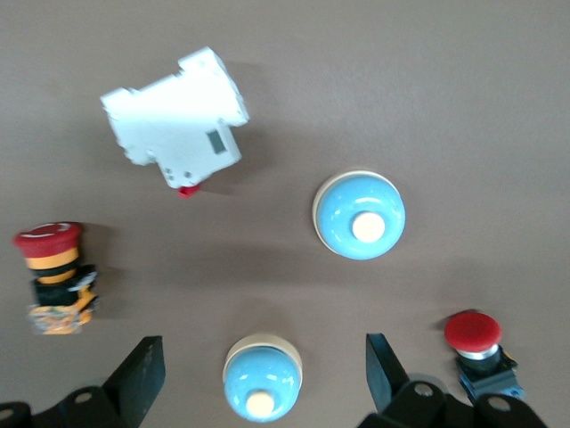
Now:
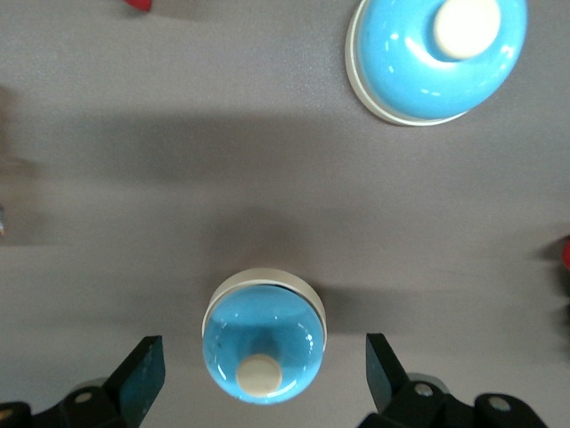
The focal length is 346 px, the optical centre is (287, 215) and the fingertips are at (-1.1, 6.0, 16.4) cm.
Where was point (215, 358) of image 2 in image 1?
[232, 393]
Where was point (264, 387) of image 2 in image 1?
[263, 411]
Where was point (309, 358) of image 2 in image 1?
[290, 392]
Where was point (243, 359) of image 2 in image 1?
[250, 393]
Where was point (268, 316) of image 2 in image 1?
[265, 367]
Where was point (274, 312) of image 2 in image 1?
[269, 364]
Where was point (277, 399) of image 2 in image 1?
[271, 419]
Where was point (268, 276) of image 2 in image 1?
[265, 340]
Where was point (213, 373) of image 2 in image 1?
[230, 402]
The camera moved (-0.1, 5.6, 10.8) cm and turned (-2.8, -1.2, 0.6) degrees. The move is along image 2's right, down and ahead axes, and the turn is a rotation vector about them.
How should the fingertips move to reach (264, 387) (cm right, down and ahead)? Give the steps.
In image 1: (263, 411)
Lens distortion: small
With the camera's turn undone = (263, 411) rotated by (2.8, 1.2, -0.6) degrees = (273, 389)
Parallax in x = 273 - 264 = 9 px, too small to triangulate
Depth: about 14.9 cm
Right of the camera = (x - centre x) * depth / focal length = (264 - 287) * 14.9 / 346 = -1.0 cm
Down from the camera = (y - centre y) * depth / focal length = (387 - 215) * 14.9 / 346 = 7.4 cm
Offset = (right, down, depth) - fingertips = (-1.0, 7.4, 14.9) - (-1.1, 6.0, 16.4) = (0.1, 1.4, -1.5) cm
Would the fingertips close on that exact spot? maybe
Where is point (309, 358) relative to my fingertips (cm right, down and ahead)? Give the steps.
In image 1: (290, 392)
Lens distortion: small, but there's too little parallax to triangulate reliably
Depth: about 15.3 cm
Right of the camera = (x - centre x) * depth / focal length = (309 - 287) * 15.3 / 346 = 1.0 cm
Down from the camera = (y - centre y) * depth / focal length = (358 - 215) * 15.3 / 346 = 6.3 cm
Offset = (right, down, depth) - fingertips = (1.0, 6.3, 15.3) - (-1.1, 6.0, 16.4) = (2.1, 0.3, -1.1) cm
Would the fingertips close on that exact spot? maybe
